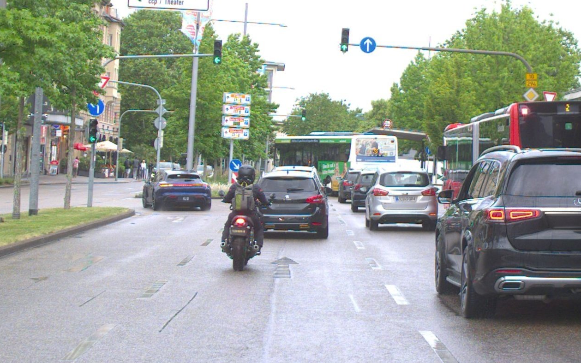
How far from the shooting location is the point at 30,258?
25.2m

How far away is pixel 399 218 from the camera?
38.5 meters

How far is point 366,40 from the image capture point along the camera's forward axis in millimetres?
55679

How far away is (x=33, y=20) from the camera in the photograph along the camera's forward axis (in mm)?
33576

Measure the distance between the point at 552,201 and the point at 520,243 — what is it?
1.72ft

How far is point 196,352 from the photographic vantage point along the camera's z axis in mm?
13339

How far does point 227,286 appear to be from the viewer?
20.4 meters

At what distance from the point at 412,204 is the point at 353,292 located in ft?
61.3

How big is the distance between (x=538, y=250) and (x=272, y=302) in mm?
3969

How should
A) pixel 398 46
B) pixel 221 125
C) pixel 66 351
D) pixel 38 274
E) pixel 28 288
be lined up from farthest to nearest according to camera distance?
pixel 221 125 → pixel 398 46 → pixel 38 274 → pixel 28 288 → pixel 66 351

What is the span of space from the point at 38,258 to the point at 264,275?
4.13 m

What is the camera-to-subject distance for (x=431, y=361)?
12999mm

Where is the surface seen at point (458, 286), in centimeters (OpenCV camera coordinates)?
(204, 127, 1924)

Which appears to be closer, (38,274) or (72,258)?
(38,274)

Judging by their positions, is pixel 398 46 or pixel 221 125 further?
pixel 221 125

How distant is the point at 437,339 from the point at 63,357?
367 cm

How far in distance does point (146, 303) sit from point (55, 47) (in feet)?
56.2

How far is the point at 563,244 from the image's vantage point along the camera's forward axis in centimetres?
1541

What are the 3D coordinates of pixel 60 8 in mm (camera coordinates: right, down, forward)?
(-5776, -4324, 39656)

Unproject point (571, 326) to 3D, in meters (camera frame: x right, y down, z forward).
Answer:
(2.86, 1.47, 16.18)

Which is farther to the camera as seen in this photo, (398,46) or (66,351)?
(398,46)

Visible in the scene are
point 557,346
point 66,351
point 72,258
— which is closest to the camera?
point 66,351

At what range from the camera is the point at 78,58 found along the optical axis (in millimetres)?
38299
